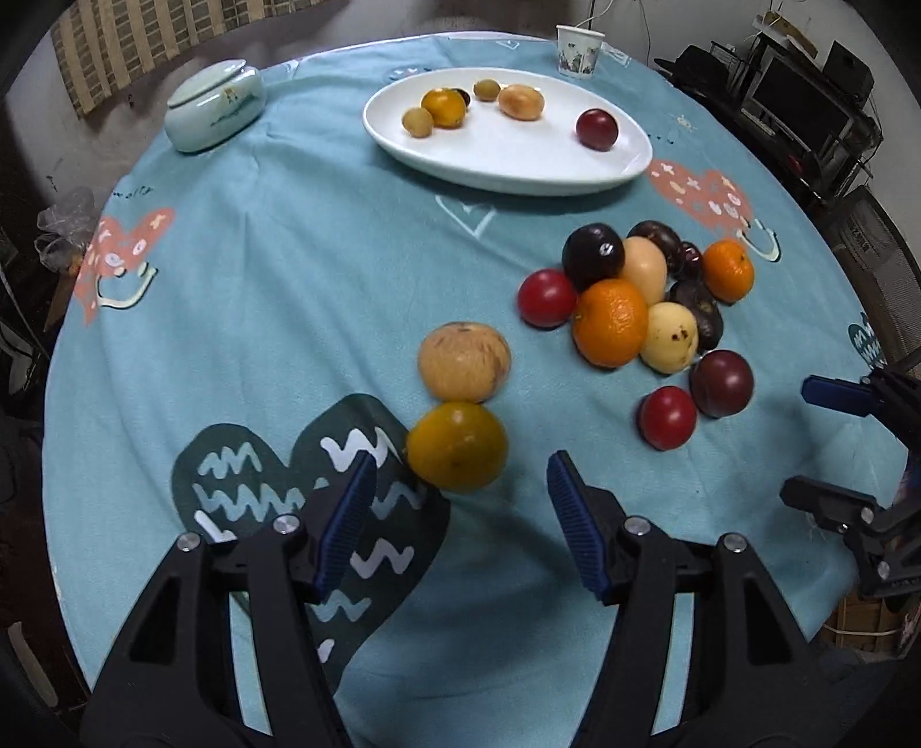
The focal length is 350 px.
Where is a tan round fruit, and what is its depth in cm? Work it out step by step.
Position in the image: (465, 359)
Edges: (417, 360), (510, 363)
Apparent size = sqrt((510 - 417)^2 + (363 - 360)^2) = 93 px
Physical size: about 4.0 cm
Depth = focal length * physical size / apparent size = 350 * 4.0 / 93 = 15.1 cm
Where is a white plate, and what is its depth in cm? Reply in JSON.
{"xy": [497, 152], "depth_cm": 25.3}
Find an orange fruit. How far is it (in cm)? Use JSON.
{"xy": [612, 315], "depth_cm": 15.5}
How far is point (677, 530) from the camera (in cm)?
14.3
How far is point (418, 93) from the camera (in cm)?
28.1
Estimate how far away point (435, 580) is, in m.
0.134
